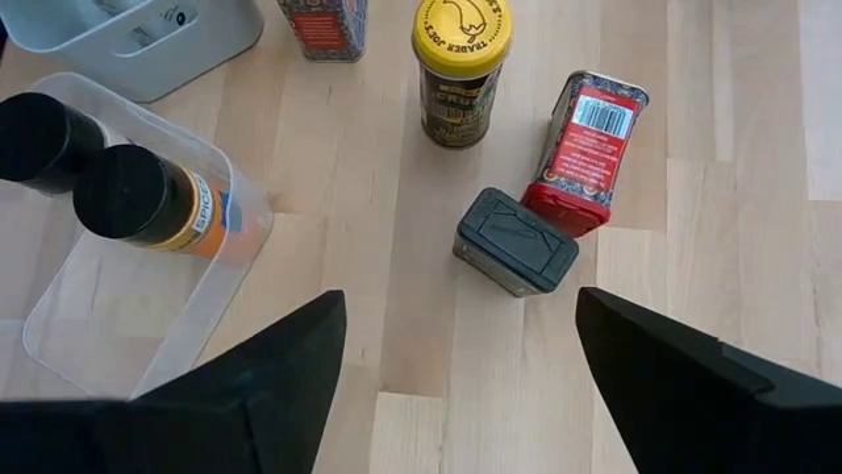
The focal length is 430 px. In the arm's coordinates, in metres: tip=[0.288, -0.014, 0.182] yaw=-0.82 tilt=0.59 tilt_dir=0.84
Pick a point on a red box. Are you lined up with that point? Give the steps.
Red box: at (583, 152)
Spot straight below the gripper: (450, 325)
Offset right in the image ≈ 0.073 m
Offset up in the image ≈ 0.092 m
Image right, in the arm's axes = (cos(yaw), sin(yaw)) = (cos(-0.82), sin(-0.82)) = (0.682, -0.731)
Image up, in the arm's axes = (-sin(yaw), cos(yaw)) = (0.731, 0.682)
Move = offset right × image right + offset up × image up = 0.073 × (0.682, -0.731) + 0.092 × (0.731, 0.682) = (0.117, 0.009) m
Goal = tip + move = (0.288, -0.014) + (0.117, 0.009) = (0.405, -0.005) m
Length of the move = √(0.117² + 0.009²) = 0.117 m
Lined up (within 0.02 m)? 0.117 ≥ 0.02, so no
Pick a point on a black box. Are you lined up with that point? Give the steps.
Black box: at (516, 242)
Spot straight below the gripper: (450, 325)
Offset right in the image ≈ 0.033 m
Offset up in the image ≈ 0.039 m
Image right, in the arm's axes = (cos(yaw), sin(yaw)) = (cos(-0.82), sin(-0.82)) = (0.682, -0.731)
Image up, in the arm's axes = (-sin(yaw), cos(yaw)) = (0.731, 0.682)
Move = offset right × image right + offset up × image up = 0.033 × (0.682, -0.731) + 0.039 × (0.731, 0.682) = (0.051, 0.002) m
Goal = tip + move = (0.288, -0.014) + (0.051, 0.002) = (0.339, -0.012) m
Length of the move = √(0.051² + 0.002²) = 0.051 m
Lined up (within 0.02 m)? 0.051 ≥ 0.02, so no
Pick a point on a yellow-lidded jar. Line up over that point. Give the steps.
Yellow-lidded jar: at (459, 69)
Spot straight below the gripper: (450, 325)
Offset right in the image ≈ 0.004 m
Offset up in the image ≈ 0.120 m
Image right, in the arm's axes = (cos(yaw), sin(yaw)) = (cos(-0.82), sin(-0.82)) = (0.682, -0.731)
Image up, in the arm's axes = (-sin(yaw), cos(yaw)) = (0.731, 0.682)
Move = offset right × image right + offset up × image up = 0.004 × (0.682, -0.731) + 0.120 × (0.731, 0.682) = (0.090, 0.079) m
Goal = tip + move = (0.288, -0.014) + (0.090, 0.079) = (0.378, 0.065) m
Length of the move = √(0.090² + 0.079²) = 0.120 m
Lined up to begin with (within 0.02 m)? 0.120 ≥ 0.02, so no
